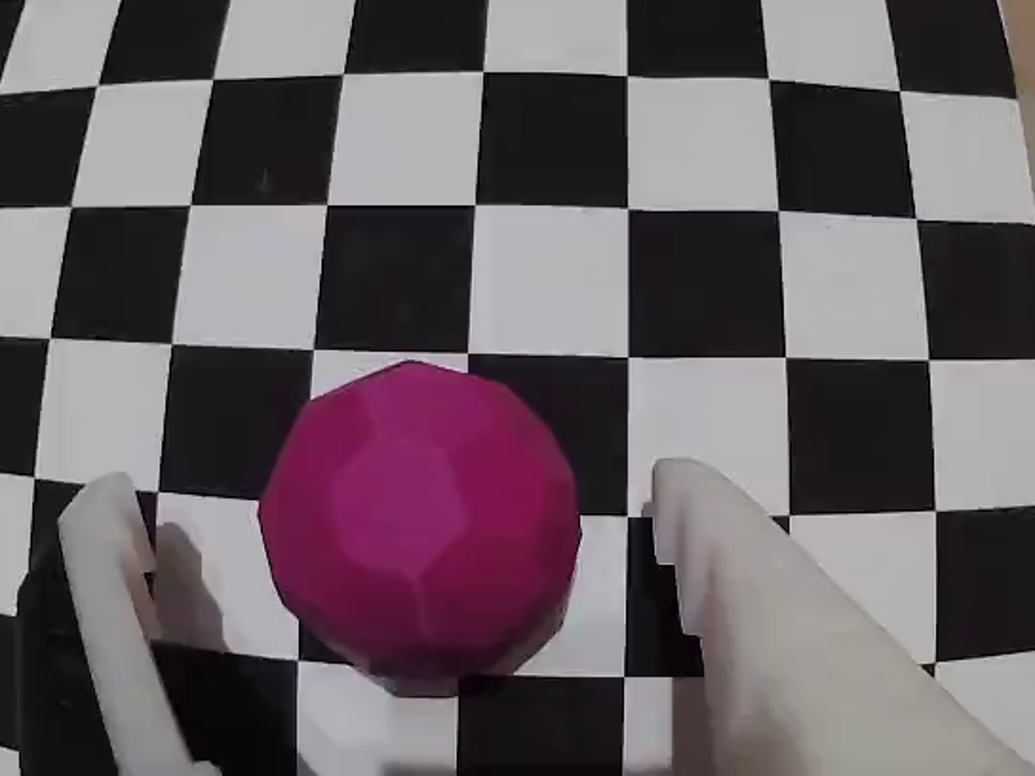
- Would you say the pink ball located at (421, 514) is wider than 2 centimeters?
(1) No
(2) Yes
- (2)
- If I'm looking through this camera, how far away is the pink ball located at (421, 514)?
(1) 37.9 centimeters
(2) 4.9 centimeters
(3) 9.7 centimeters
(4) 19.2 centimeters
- (3)
